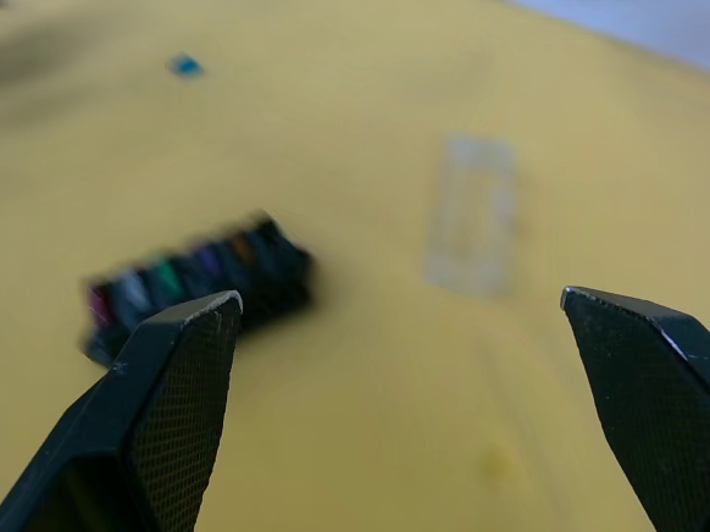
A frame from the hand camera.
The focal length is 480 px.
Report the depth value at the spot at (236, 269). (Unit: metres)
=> Somewhere near 0.21m.
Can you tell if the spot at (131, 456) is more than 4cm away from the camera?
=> yes
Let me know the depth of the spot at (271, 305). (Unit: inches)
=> 8in or so.
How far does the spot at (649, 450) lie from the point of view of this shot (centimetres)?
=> About 7cm.
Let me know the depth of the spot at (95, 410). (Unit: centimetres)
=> Approximately 6cm.
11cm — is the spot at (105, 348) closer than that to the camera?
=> no
